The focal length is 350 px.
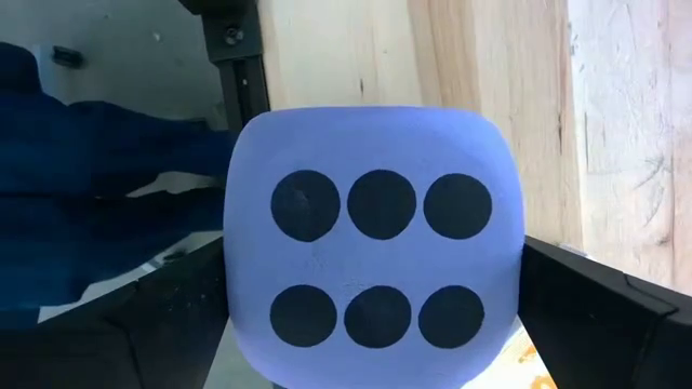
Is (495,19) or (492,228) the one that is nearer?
(492,228)

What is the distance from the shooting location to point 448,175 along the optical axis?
0.284 feet

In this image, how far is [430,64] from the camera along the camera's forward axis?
0.150 m

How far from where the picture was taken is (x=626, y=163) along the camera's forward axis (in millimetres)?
158

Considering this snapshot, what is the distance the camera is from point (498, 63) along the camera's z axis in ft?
0.497

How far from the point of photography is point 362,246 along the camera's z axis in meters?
0.087

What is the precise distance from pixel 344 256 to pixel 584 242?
0.440 feet

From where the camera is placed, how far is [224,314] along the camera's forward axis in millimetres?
93

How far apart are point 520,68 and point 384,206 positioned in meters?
0.110

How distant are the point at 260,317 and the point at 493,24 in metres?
0.147

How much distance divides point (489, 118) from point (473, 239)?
86 millimetres

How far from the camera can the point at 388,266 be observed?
0.288 ft

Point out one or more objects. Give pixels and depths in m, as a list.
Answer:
- purple die (372, 243): 0.087 m

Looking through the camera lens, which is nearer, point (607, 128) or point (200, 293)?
point (200, 293)

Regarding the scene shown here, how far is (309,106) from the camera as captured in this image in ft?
0.493

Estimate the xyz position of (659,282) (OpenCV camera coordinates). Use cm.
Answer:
(14.9, 4.2, 16.5)

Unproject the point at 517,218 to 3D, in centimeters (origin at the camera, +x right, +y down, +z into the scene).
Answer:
(4.4, 0.6, 8.9)
